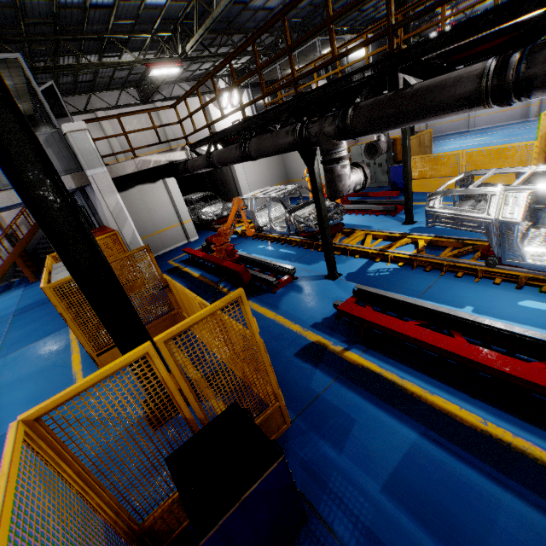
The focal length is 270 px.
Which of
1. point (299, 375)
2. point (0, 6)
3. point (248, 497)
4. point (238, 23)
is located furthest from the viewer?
point (238, 23)

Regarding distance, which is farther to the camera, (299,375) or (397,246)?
(397,246)

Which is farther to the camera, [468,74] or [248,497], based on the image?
[468,74]

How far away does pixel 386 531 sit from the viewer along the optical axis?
103 inches

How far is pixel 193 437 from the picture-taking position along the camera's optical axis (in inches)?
104

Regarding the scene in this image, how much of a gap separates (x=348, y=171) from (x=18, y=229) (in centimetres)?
2027

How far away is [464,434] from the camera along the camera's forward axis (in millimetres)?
3170

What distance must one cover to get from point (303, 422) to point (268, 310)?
3078 mm

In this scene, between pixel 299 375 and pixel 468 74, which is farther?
pixel 299 375

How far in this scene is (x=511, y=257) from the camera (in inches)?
191

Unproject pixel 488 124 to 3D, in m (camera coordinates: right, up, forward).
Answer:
(18.14, 12.53, 22.98)

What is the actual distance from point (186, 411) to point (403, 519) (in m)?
2.37

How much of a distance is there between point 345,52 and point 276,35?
15443mm

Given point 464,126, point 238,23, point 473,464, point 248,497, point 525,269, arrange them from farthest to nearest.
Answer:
point 464,126 → point 238,23 → point 525,269 → point 473,464 → point 248,497

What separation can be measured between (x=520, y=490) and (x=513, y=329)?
2021mm

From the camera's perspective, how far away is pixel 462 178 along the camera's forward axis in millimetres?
6371

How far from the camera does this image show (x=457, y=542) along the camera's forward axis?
95.7 inches

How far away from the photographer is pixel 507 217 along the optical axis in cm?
466

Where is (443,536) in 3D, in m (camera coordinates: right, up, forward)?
(1.55, -2.40, 2.49)

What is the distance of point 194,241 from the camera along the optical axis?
46.5ft

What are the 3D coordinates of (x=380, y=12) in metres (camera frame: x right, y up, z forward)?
(7.08, 17.09, 17.91)

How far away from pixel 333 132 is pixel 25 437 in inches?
205

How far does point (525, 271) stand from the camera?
5.05 meters
